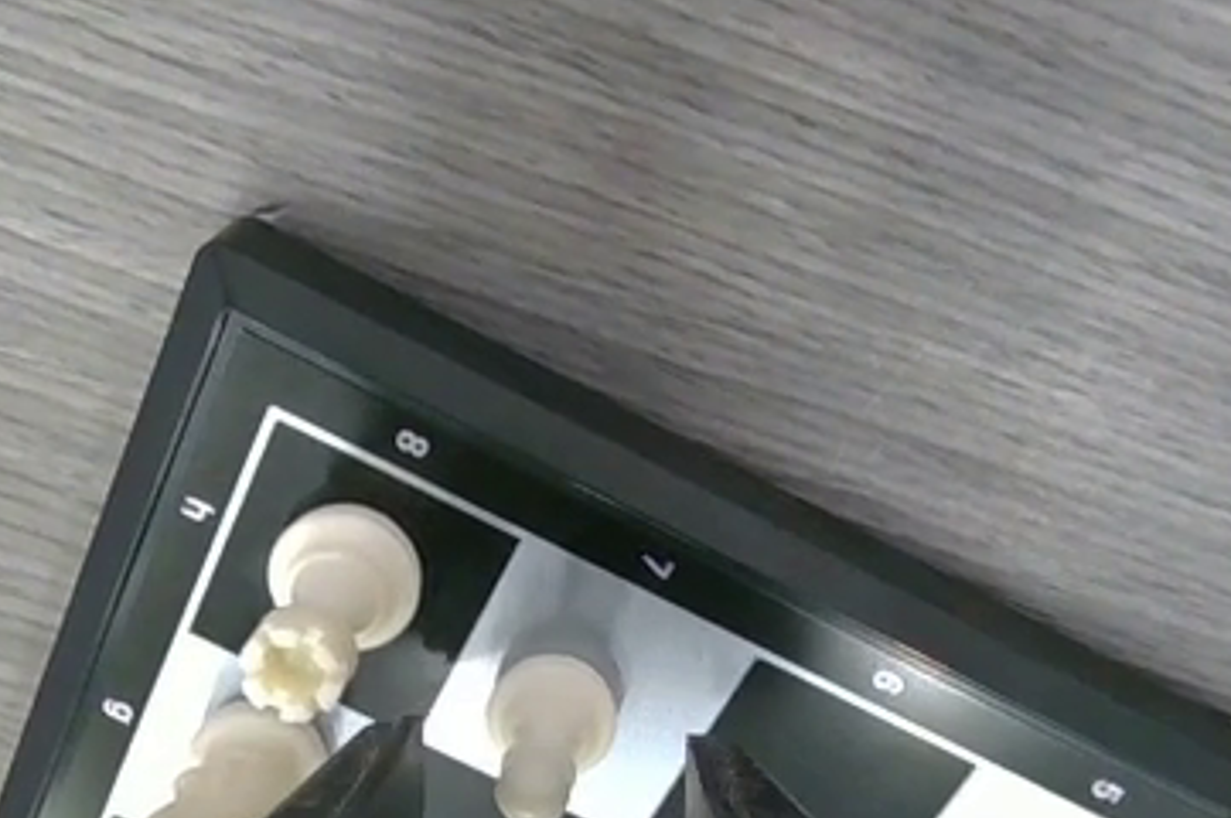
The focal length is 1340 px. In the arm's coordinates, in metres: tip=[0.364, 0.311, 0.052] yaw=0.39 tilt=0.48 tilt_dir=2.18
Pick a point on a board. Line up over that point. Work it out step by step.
Board: pixel (601, 489)
Spot straight below the gripper: (552, 743)
Offset right in the picture ~ 0.005 m
Offset up in the picture ~ 0.027 m
Picture right, in the arm's axes = (cos(yaw), sin(yaw)) = (cos(0.39), sin(0.39)) = (0.925, 0.380)
Picture up, in the arm's axes = (-sin(yaw), cos(yaw)) = (-0.380, 0.925)
Move = offset right * picture right + offset up * picture up = 0.005 * (0.925, 0.380) + 0.027 * (-0.380, 0.925) = (-0.006, 0.027) m
Target = tip + move = (0.364, 0.311) + (-0.006, 0.027) = (0.358, 0.338) m
Distance to move = sqrt((-0.006)**2 + 0.027**2) = 0.028 m
Lined up before moving (within 0.02 m)? 0.028 >= 0.02, so no
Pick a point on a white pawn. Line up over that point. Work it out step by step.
White pawn: pixel (557, 717)
Spot straight below the gripper: (552, 743)
Offset right in the picture ~ 0.000 m
Offset up in the picture ~ 0.001 m
Picture right, in the arm's axes = (cos(yaw), sin(yaw)) = (cos(0.39), sin(0.39)) = (0.925, 0.380)
Picture up, in the arm's axes = (-sin(yaw), cos(yaw)) = (-0.380, 0.925)
Move = offset right * picture right + offset up * picture up = 0.000 * (0.925, 0.380) + 0.001 * (-0.380, 0.925) = (0.000, 0.001) m
Target = tip + move = (0.364, 0.311) + (0.000, 0.001) = (0.364, 0.312) m
Distance to move = sqrt(0.000**2 + 0.001**2) = 0.001 m
Lined up before moving (within 0.02 m)? 0.001 < 0.02, so yes
